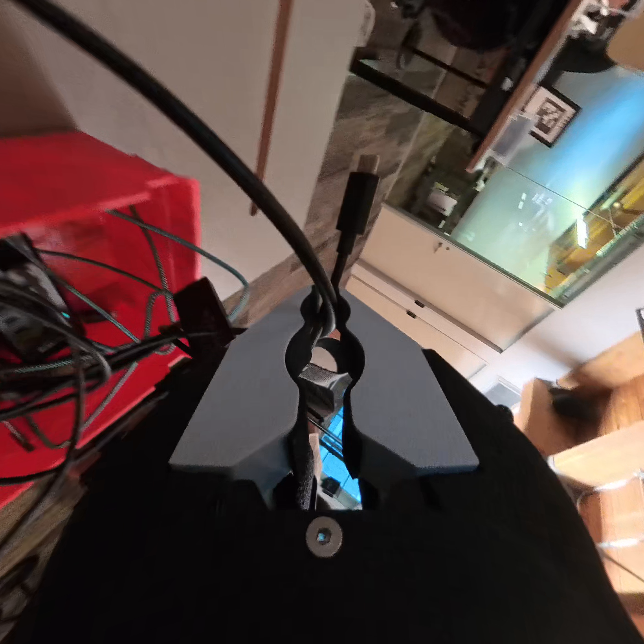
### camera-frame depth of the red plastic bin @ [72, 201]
That's 16.0 cm.

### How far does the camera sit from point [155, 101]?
About 7.3 cm.

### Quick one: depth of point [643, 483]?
259.4 cm.

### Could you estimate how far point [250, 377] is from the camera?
About 8.7 cm from the camera.

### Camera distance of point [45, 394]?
21.8 cm, roughly.

